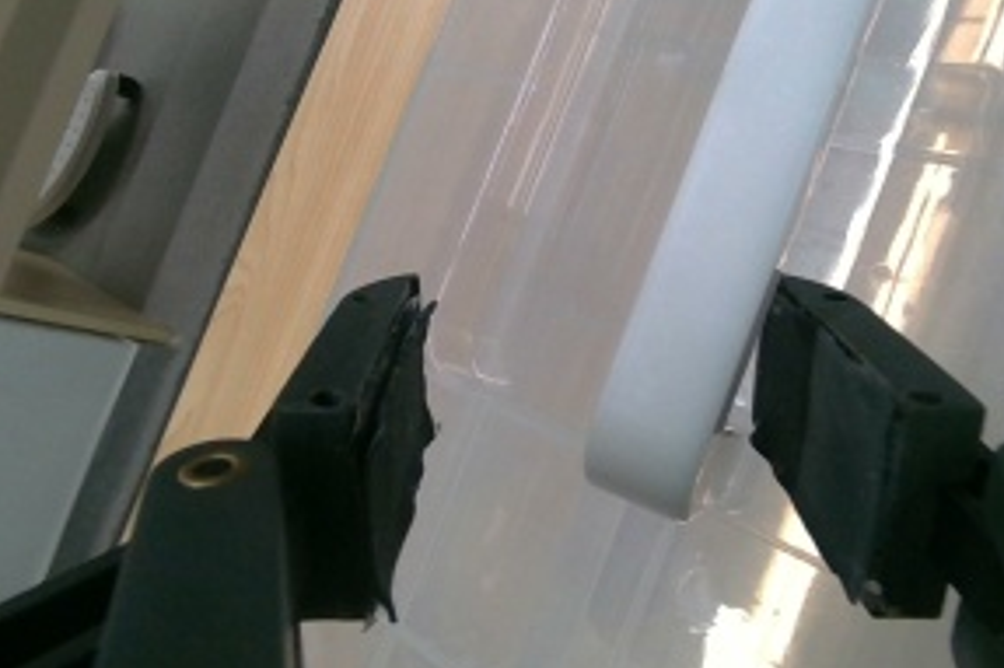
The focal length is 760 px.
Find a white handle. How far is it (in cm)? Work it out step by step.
Pixel: (725, 204)
Edges: (693, 155), (800, 196)
Span in the image = sqrt((800 - 693)**2 + (196 - 155)**2) = 115 px
Physical span ~ 1.2 cm
Distance from the camera = focal length * physical span / span in the image = 760 * 1.2 / 115 = 7.9 cm
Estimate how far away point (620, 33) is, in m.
0.36
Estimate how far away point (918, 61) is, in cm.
28.8
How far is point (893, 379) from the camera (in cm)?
7.3
